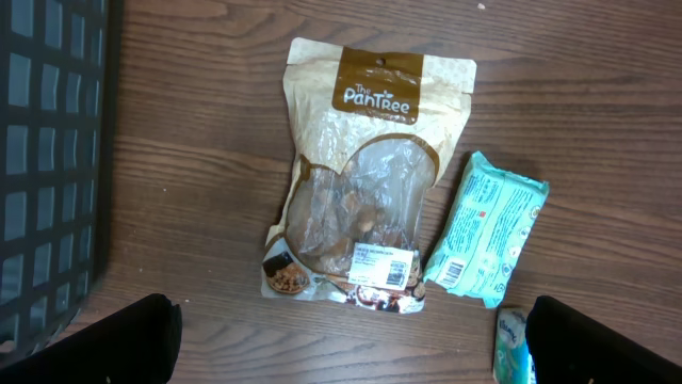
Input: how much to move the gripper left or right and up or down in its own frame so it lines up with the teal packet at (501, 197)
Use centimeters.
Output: right by 13 centimeters and down by 6 centimeters
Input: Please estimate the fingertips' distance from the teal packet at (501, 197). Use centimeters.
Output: 24 centimeters
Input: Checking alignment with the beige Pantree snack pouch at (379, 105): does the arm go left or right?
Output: right
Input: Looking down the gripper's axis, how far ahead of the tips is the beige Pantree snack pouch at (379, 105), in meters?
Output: 0.21 meters
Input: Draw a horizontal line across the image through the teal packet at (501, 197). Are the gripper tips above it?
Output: no
